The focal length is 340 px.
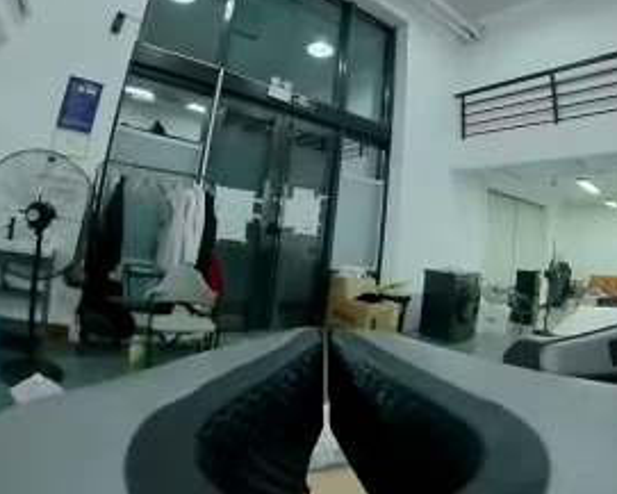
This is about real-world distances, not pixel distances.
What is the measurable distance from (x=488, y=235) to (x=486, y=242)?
0.620 feet

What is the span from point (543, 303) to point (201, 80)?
8070mm

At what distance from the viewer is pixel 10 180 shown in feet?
6.190

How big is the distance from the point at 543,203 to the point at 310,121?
23.229ft

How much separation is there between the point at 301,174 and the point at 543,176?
4.361 meters

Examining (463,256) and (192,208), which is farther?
(463,256)

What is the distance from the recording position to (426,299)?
477.0 cm

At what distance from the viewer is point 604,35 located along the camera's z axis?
362.1 centimetres

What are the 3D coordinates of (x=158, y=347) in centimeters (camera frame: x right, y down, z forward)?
(-137.3, 95.7, 312.7)

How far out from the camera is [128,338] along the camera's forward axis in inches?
114.57

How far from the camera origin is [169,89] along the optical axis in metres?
3.345

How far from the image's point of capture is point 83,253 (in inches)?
109.25

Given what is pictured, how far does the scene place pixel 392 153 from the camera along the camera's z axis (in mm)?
5160

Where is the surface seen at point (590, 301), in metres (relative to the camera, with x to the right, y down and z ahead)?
(6.160, 1.492, 6.487)

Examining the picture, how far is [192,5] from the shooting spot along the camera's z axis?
3.340 metres

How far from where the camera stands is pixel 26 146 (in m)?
2.399

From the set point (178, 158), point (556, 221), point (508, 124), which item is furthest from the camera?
point (556, 221)

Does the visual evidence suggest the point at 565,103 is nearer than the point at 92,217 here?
No

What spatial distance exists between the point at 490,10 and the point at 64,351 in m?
8.386

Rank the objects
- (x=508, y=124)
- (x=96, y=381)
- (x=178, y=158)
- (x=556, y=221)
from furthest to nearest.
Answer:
(x=556, y=221) → (x=508, y=124) → (x=178, y=158) → (x=96, y=381)

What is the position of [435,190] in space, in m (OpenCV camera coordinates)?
(2.130, -0.903, 5.501)

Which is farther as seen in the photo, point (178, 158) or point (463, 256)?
point (463, 256)

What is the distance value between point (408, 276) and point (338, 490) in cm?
484.8
